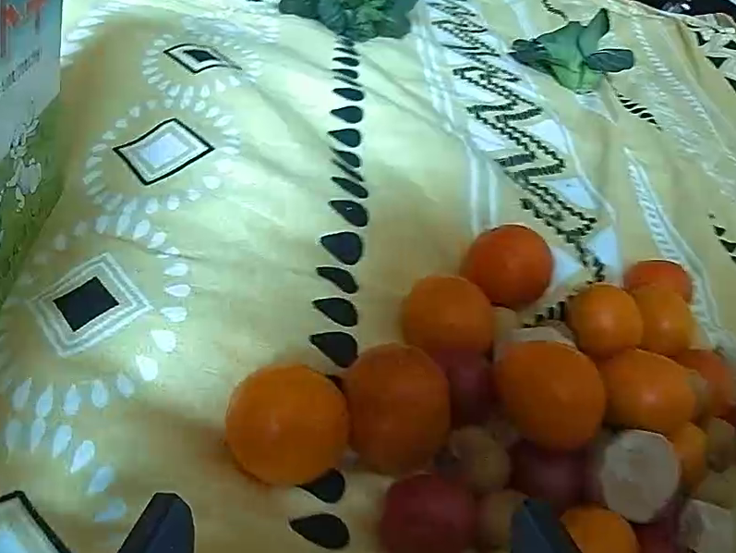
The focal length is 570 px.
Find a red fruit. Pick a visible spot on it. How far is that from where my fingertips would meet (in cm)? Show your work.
Where the fingertips would meet: at (357, 508), depth ≈ 13.1 cm
Red fruit: at (428, 521), depth ≈ 16.1 cm
Ahead = object depth − fingertip depth = 16.1 − 13.1 = 3.0 cm
Right of the fingertips ≈ 2.1 cm
Down from the fingertips ≈ 1.2 cm
Straight-line distance = √(ahead² + right² + down²) = √(3.0² + 2.1² + 1.2²) = 3.9 cm
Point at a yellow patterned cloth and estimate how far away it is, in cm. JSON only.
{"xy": [259, 195], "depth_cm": 23.0}
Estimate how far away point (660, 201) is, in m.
0.364
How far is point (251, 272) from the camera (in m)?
0.208
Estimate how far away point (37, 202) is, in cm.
19.1
